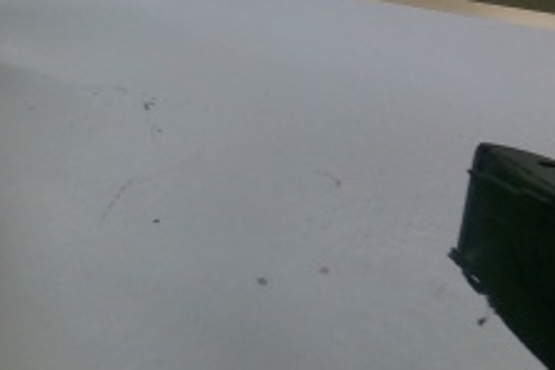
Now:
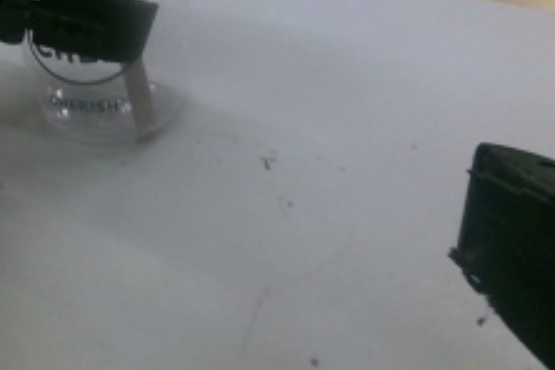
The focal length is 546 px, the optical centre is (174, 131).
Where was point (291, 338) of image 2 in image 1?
[142, 208]
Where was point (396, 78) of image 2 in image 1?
[263, 49]
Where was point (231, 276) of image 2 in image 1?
[104, 174]
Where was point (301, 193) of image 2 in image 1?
[169, 123]
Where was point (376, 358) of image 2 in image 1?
[202, 217]
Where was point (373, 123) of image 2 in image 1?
[237, 79]
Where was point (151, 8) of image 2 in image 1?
moved
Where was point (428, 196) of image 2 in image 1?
[267, 122]
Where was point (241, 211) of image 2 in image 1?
[120, 135]
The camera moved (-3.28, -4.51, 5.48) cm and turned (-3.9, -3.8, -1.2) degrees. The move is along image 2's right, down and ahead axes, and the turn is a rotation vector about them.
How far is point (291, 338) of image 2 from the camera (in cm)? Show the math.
Match in image 1: (142, 208)
Lens distortion: small
With the camera's turn undone = (142, 208) rotated by (3.9, 3.8, 1.2) degrees = (177, 170)
Parallax in y = 170 − 338 = -168 px
Pixels from centre = 170 − 131 = 39 px
Depth = (focal length × move down − pixels from centre × move ahead) / parallax = (546 × (-4.51) − 39 × 5.48) / (-168) = (-2462.46 − 213.72) / (-168) = -2676.18 / (-168) = 15.9 cm
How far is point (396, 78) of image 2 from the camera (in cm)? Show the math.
Match in image 1: (263, 49)
Lens distortion: small
With the camera's turn undone = (263, 49) rotated by (3.9, 3.8, 1.2) degrees = (304, 11)
Parallax in x = 304 − 396 = -92 px
Pixels from centre = 304 − 174 = 130 px
Depth = (focal length × move right − pixels from centre × move ahead) / parallax = (546 × (-3.28) − 130 × 5.48) / (-92) = (-1790.88 − 712.4) / (-92) = -2503.28 / (-92) = 27.2 cm
